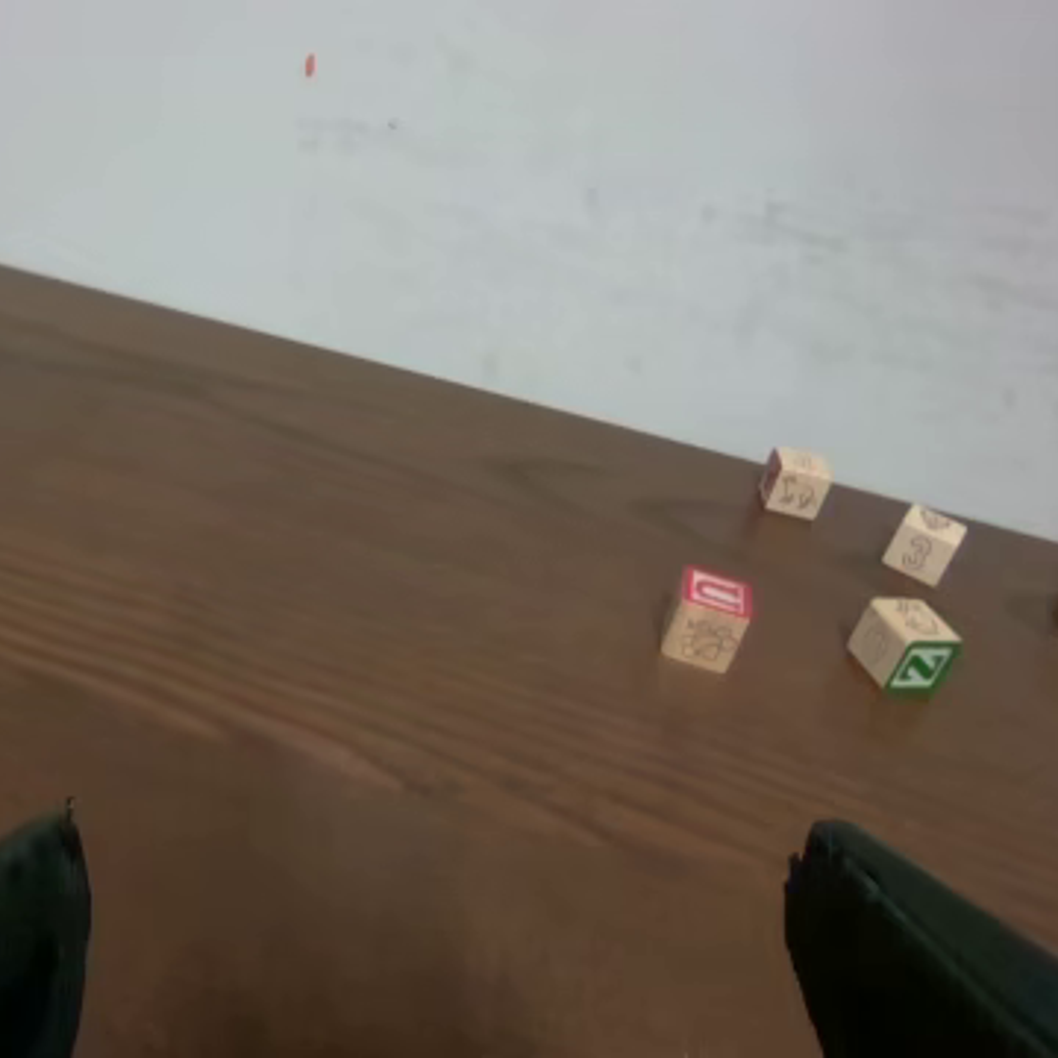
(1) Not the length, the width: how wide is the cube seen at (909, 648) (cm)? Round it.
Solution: Probably around 5 cm.
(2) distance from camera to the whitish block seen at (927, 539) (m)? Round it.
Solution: 0.52 m, roughly.
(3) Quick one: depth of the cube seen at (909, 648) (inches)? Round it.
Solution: The cube seen at (909, 648) sits about 16 in away.
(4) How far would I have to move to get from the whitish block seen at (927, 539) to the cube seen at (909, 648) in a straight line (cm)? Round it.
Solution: Somewhere around 13 cm.
